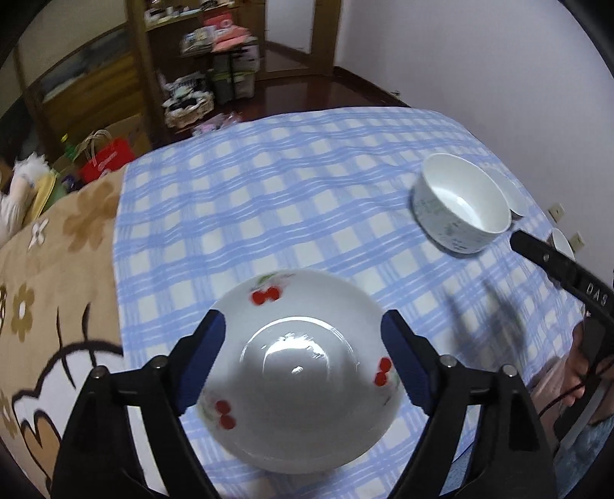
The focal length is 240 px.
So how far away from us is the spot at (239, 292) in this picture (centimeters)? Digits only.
20.7
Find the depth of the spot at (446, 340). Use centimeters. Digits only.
22.2
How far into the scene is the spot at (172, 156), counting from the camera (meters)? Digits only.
0.352
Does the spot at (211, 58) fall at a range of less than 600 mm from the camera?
nope
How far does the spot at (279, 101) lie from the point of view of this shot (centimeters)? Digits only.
140.5
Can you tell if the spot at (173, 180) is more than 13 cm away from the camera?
yep
